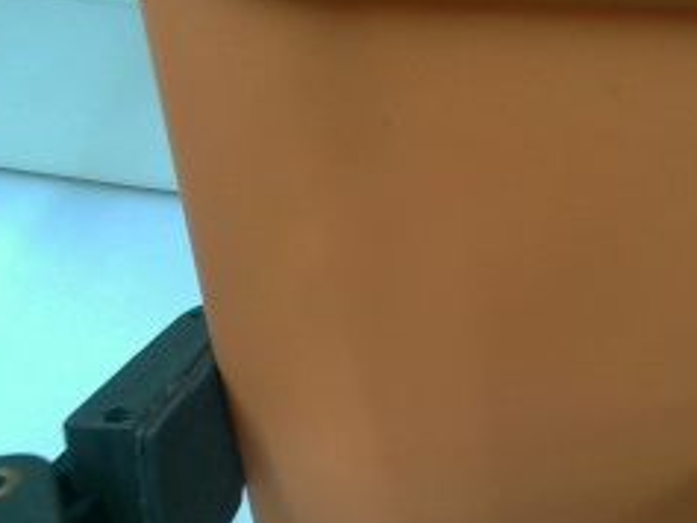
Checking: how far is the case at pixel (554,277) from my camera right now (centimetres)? 5.7 centimetres
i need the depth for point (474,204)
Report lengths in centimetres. 5.4 centimetres
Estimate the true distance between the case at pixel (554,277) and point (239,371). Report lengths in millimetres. 35 millimetres
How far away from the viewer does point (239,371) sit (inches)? 2.8 inches
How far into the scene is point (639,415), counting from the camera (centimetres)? 6.4 centimetres
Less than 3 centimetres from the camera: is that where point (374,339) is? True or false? False
